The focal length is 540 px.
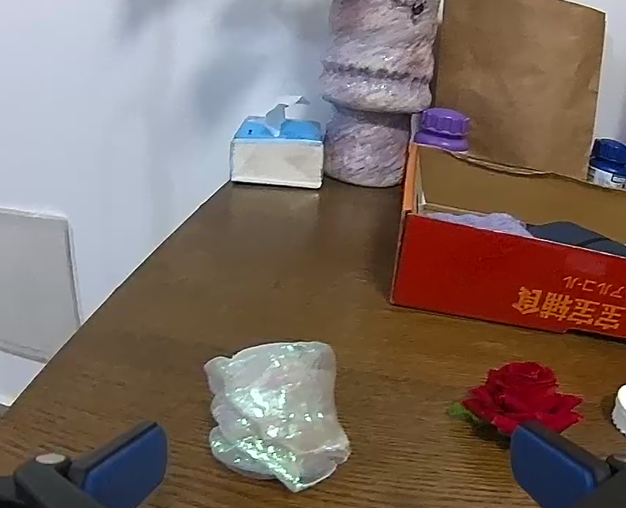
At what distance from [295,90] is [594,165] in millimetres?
408

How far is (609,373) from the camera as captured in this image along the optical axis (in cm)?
32.1

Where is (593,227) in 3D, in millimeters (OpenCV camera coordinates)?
(306, -34, 536)

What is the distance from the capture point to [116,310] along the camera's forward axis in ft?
1.13

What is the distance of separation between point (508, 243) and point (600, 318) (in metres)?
0.10

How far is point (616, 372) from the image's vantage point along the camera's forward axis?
0.32 meters

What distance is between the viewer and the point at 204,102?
0.74 metres

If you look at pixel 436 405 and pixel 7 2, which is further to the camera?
pixel 7 2

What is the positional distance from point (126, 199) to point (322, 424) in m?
0.70

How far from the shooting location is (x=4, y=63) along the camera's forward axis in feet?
2.51

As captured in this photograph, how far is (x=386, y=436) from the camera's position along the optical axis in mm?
259

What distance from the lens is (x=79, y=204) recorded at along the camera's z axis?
0.85 metres

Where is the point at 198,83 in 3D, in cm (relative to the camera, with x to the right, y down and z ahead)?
(-16.4, -24.4, 73.3)

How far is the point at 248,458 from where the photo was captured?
0.21 metres

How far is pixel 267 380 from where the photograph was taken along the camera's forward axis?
209 mm

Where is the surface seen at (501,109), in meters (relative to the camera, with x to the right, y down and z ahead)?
(0.221, -0.175, 0.598)

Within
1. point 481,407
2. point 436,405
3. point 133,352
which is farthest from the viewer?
point 133,352

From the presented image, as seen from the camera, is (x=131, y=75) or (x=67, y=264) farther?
(x=67, y=264)

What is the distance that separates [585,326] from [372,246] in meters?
0.20

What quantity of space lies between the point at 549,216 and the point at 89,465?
0.55 metres

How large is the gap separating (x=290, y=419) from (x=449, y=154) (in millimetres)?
408

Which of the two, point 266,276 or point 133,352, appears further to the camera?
point 266,276

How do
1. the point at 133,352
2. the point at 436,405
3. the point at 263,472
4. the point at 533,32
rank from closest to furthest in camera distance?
1. the point at 263,472
2. the point at 436,405
3. the point at 133,352
4. the point at 533,32
